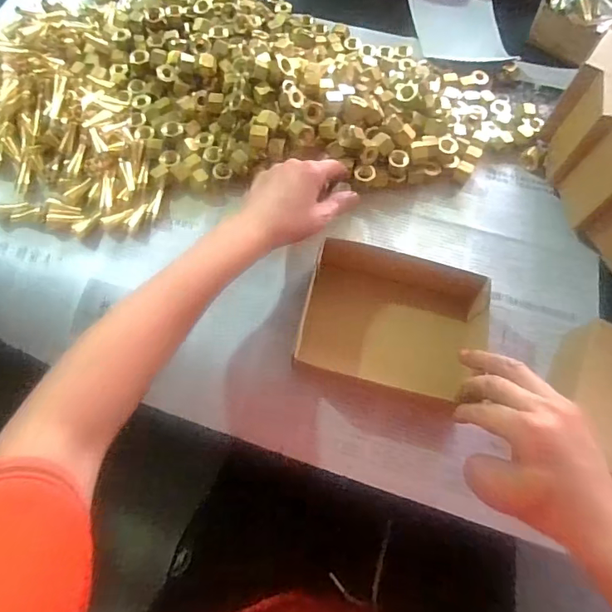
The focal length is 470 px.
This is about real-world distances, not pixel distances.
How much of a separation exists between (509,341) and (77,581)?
39.0 cm

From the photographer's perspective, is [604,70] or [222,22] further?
[222,22]

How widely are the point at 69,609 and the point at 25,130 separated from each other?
0.461m

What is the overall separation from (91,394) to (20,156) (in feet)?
1.113

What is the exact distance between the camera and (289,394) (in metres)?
0.437

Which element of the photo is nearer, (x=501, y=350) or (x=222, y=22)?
(x=501, y=350)

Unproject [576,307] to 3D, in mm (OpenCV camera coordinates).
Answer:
(269, -1, 478)

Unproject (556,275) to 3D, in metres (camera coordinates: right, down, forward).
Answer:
(0.259, -0.035, 0.491)

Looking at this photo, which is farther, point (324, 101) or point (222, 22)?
point (222, 22)

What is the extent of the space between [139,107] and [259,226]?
0.254 meters

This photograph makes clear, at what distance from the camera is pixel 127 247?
475mm

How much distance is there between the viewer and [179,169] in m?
0.487

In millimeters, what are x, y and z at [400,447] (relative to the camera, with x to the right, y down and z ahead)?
(82, 120, 433)

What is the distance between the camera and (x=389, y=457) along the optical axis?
1.417 ft

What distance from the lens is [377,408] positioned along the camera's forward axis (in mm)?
435

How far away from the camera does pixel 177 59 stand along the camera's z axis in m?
0.495

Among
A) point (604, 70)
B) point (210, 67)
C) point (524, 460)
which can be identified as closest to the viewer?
point (524, 460)

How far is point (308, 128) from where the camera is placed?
1.541 feet

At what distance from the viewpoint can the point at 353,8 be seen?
650mm

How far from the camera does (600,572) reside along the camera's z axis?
1.051 feet

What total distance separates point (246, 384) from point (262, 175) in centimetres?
19.6

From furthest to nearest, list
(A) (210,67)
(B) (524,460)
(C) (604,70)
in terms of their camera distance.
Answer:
(A) (210,67) → (C) (604,70) → (B) (524,460)

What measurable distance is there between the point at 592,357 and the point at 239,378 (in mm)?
303
